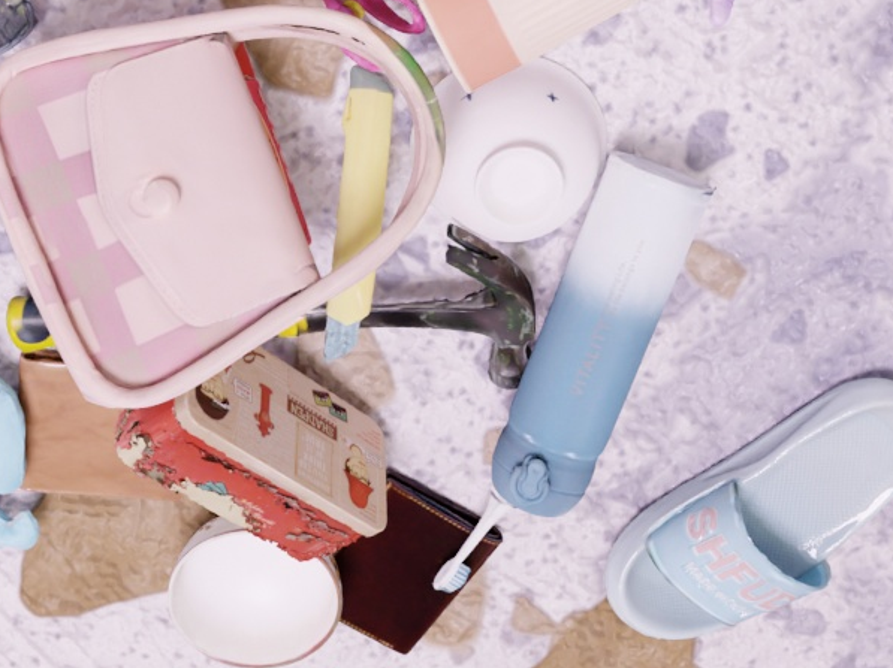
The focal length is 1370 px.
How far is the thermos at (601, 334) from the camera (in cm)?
81.6
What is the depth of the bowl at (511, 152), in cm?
79.3
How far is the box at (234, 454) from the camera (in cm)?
83.6
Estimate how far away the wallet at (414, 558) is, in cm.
93.9
